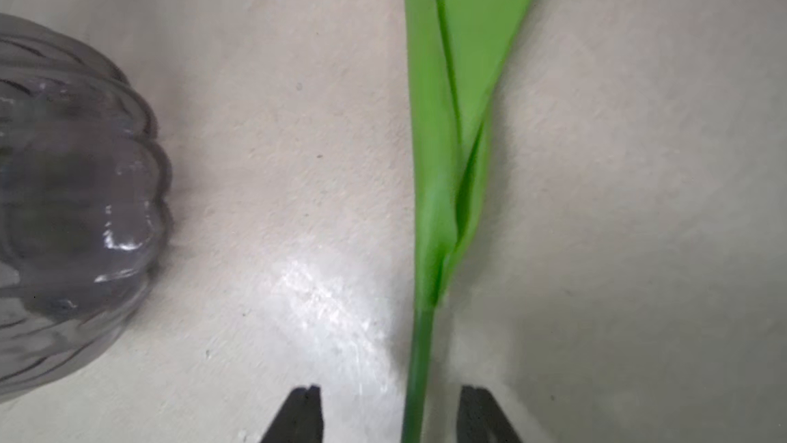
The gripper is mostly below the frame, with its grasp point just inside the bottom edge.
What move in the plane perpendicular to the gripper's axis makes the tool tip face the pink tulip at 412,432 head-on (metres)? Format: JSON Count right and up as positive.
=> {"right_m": 0.005, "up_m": -0.020}
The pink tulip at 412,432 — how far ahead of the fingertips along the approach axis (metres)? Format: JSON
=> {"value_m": 0.011}
